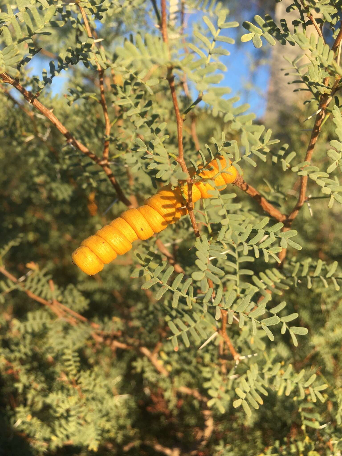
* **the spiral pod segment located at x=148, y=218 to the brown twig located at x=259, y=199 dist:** 0.032 meters
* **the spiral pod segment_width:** 0.006 meters
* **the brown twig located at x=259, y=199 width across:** 0.002 meters
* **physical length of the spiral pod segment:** 0.038 meters
